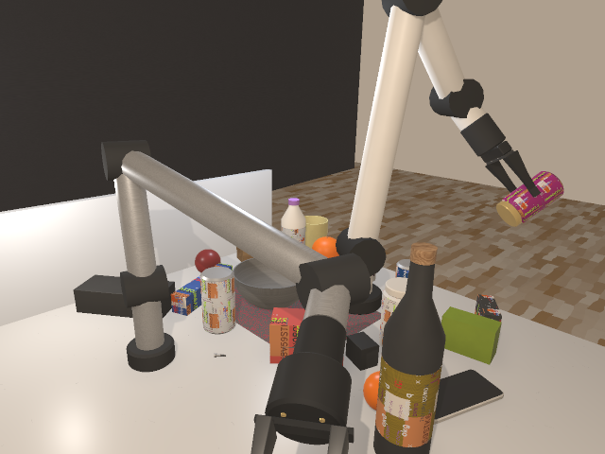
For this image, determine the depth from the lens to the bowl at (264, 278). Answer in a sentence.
I'd estimate 105.4 centimetres.

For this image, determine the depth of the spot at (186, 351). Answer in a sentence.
I'd estimate 81.2 centimetres.

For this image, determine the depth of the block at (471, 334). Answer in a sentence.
I'd estimate 79.7 centimetres.

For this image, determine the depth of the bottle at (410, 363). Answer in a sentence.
I'd estimate 51.9 centimetres.

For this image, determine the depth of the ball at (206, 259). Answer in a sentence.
I'd estimate 109.7 centimetres.

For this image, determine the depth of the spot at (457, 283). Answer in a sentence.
I'd estimate 256.8 centimetres.

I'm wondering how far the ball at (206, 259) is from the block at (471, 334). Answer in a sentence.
I'd say 63.9 centimetres.

